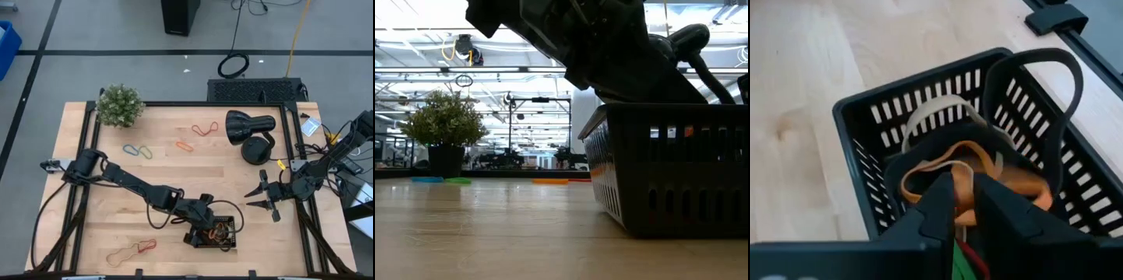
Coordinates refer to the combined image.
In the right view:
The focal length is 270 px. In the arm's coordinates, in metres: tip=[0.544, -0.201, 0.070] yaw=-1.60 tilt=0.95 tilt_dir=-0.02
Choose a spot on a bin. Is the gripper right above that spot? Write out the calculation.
Bin: pixel (876, 123)
Spot straight below the gripper: (954, 226)
Gap right in the picture ≈ -0.048 m
Gap up in the picture ≈ 0.052 m
Picture right, in the arm's axes = (cos(yaw), sin(yaw)) = (cos(-1.60), sin(-1.60)) = (-0.029, -1.000)
Picture up, in the arm's axes = (-sin(yaw), cos(yaw)) = (1.000, -0.029)
Move = gap right × picture right + gap up × picture up = -0.048 × (-0.029, -1.000) + 0.052 × (1.000, -0.029) = (0.053, 0.046) m
Target = tip + move = (0.544, -0.201) + (0.053, 0.046) = (0.597, -0.155) m
Length of the move = √(0.053² + 0.046²) = 0.070 m
Lined up (within 0.02 m)? 0.070 ≥ 0.02, so no
